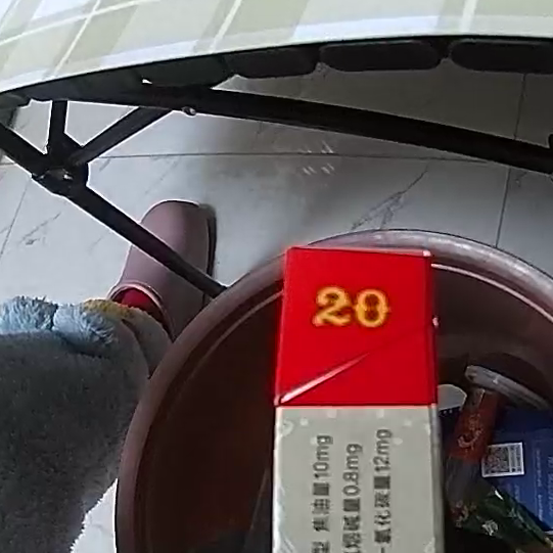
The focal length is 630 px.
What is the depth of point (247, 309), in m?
0.31
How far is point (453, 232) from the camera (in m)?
0.65
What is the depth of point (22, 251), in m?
0.92
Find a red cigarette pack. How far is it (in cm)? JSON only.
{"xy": [357, 531], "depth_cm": 8.3}
